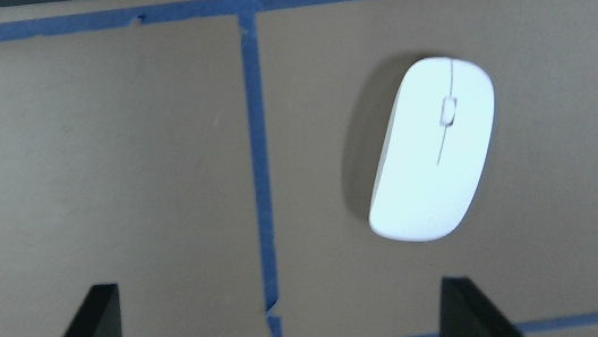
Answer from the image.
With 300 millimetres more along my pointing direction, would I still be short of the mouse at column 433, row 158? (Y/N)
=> N
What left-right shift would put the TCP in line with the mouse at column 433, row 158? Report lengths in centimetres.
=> 10.1 centimetres right
